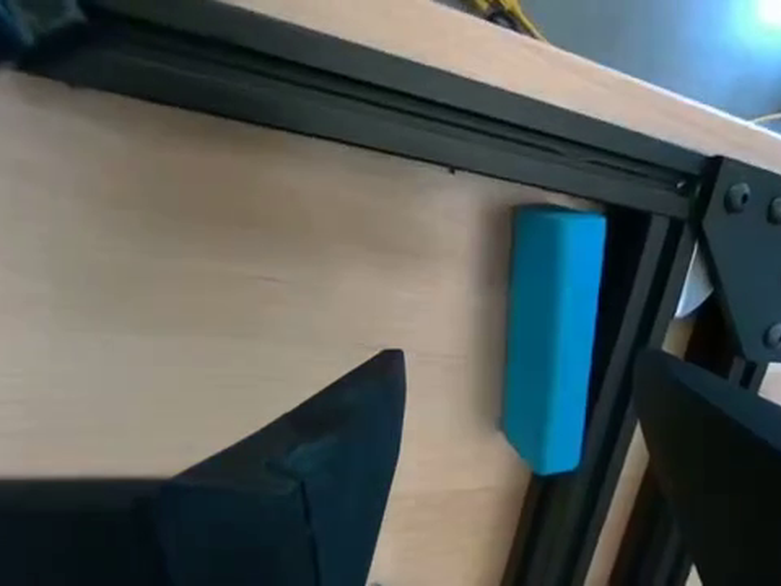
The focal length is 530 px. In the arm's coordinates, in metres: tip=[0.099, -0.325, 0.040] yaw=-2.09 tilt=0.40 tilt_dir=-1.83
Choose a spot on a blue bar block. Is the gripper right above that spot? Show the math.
Blue bar block: at (554, 332)
Going straight down, the gripper lands at: (438, 310)
Offset right in the picture: about 0.026 m
Offset up in the picture: about -0.003 m
Picture right, in the arm's axes = (cos(yaw), sin(yaw)) = (cos(-2.09), sin(-2.09)) = (-0.496, -0.868)
Picture up, in the arm's axes = (-sin(yaw), cos(yaw)) = (0.868, -0.496)
Move = offset right * picture right + offset up * picture up = 0.026 * (-0.496, -0.868) + (-0.003) * (0.868, -0.496) = (-0.015, -0.021) m
Goal = tip + move = (0.099, -0.325) + (-0.015, -0.021) = (0.084, -0.346) m
Distance to move = sqrt((-0.015)^2 + (-0.021)^2) = 0.026 m
Lined up (within 0.02 m)? 0.026 >= 0.02, so no
